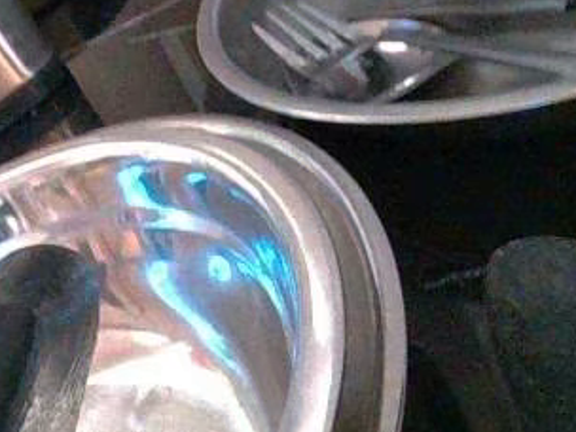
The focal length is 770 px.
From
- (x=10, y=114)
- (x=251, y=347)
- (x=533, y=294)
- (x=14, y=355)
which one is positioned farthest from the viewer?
(x=10, y=114)

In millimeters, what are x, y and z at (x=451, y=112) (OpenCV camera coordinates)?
(32, -20, 154)

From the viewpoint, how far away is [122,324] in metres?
0.160

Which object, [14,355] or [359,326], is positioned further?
[359,326]

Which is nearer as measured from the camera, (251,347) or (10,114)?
(251,347)

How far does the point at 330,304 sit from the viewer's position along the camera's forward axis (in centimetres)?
10.7

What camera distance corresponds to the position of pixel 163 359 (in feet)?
0.508

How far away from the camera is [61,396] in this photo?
0.074 metres

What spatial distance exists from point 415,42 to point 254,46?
50mm

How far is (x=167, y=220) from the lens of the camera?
15.0 centimetres

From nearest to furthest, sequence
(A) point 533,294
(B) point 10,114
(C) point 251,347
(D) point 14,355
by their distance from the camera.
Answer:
1. (D) point 14,355
2. (A) point 533,294
3. (C) point 251,347
4. (B) point 10,114

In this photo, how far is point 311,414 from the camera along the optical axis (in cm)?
9.3

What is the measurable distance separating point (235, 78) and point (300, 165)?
0.234ft

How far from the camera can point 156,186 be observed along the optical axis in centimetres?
15.0

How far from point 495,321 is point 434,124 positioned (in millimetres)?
69

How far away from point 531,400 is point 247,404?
0.222ft

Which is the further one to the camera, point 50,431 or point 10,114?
point 10,114

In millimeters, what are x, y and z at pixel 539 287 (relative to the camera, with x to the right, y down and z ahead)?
(28, 8, 88)

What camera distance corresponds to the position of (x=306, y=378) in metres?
0.098

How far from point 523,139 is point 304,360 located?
0.095 meters

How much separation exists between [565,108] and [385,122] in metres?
0.034

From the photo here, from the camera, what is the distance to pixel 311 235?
11.8 centimetres

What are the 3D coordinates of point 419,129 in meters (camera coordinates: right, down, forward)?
(0.027, -0.018, 0.165)
